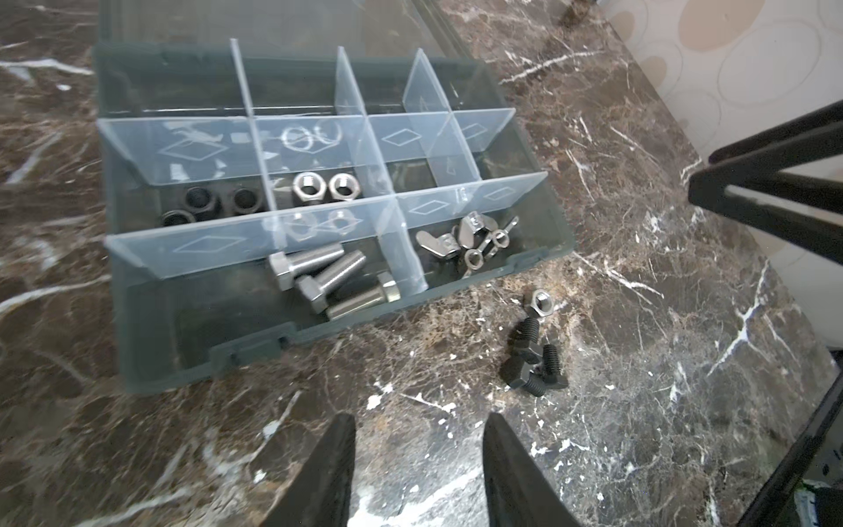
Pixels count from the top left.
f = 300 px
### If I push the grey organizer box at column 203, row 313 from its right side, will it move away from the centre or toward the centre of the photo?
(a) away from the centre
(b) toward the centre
a

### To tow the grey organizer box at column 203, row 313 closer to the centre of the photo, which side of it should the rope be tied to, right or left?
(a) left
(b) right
b

